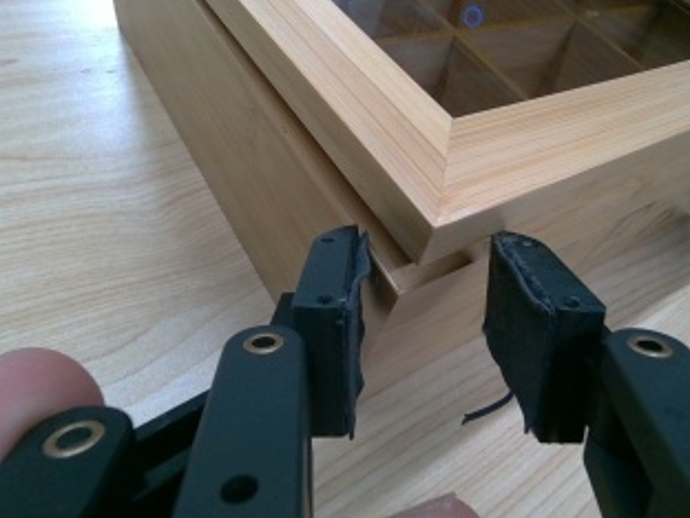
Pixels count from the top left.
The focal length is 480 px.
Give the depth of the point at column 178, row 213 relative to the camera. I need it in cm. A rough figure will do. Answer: 19 cm
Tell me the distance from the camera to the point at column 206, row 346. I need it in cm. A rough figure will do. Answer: 16 cm
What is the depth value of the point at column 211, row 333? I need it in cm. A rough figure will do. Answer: 17 cm
